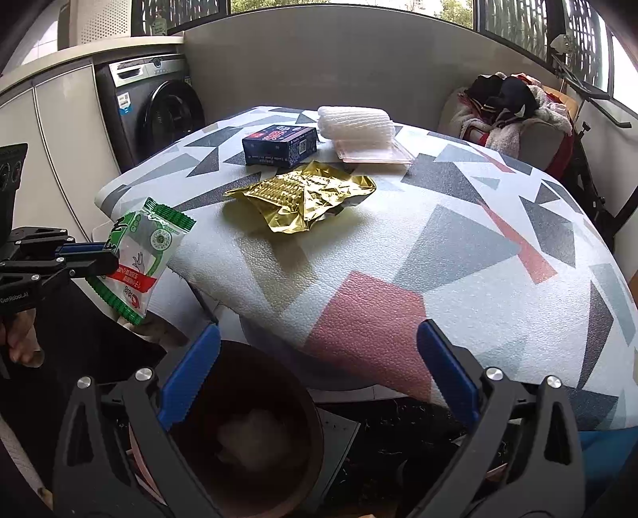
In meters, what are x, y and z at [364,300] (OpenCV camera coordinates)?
(0.030, 0.030, 0.162)

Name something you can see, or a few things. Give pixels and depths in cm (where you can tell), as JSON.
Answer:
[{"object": "washing machine", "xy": [151, 112], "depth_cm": 65.1}, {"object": "crumpled gold foil wrapper", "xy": [307, 195], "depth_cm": 20.6}, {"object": "dark brown bin", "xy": [247, 430]}, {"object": "table", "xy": [498, 279], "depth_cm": 16.7}, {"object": "clear plastic tray", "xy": [375, 154]}, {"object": "dark blue box", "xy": [279, 146], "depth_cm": 29.6}]

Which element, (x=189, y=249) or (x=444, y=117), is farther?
(x=444, y=117)

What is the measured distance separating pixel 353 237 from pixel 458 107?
46.58 inches

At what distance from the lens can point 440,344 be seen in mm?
89

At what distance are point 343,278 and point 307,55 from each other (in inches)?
48.20

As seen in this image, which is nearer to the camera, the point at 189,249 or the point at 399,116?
the point at 189,249

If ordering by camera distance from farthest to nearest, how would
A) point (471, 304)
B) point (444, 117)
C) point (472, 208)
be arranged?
1. point (444, 117)
2. point (472, 208)
3. point (471, 304)

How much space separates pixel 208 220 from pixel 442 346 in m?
0.235

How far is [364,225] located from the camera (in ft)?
0.723

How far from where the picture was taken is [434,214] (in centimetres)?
23.3

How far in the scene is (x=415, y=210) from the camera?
238 mm

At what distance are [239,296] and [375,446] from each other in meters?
0.532

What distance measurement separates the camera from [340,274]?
0.179 metres

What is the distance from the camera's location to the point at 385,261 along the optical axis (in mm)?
187

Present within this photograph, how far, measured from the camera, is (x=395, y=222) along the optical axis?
0.734ft

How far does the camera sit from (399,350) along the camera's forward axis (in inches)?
5.33

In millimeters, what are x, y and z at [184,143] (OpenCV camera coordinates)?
(-315, -262, 467)
